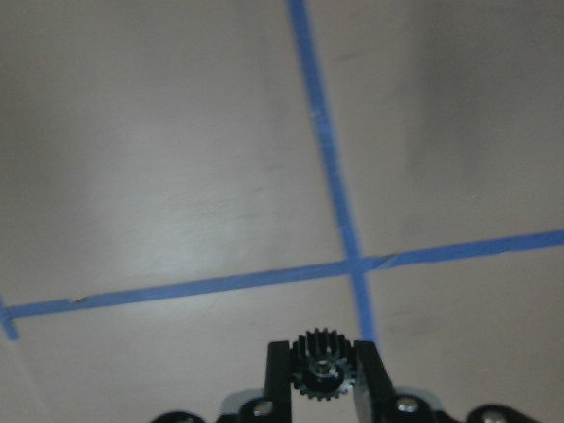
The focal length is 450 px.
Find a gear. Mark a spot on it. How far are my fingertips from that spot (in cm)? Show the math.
Where the fingertips would meet: pixel (322, 374), depth ≈ 16.0 cm
Gear: pixel (321, 354), depth ≈ 15.7 cm
Forward = object depth - fingertip depth = 15.7 - 16.0 = -0.3 cm
Right of the fingertips ≈ 0.0 cm
Down from the fingertips ≈ -0.8 cm
Straight-line distance = √(forward² + right² + down²) = √((-0.3)² + 0.0² + (-0.8)²) = 0.9 cm
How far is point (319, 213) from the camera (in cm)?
26.3
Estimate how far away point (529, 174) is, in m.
0.24
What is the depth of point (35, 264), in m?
0.29
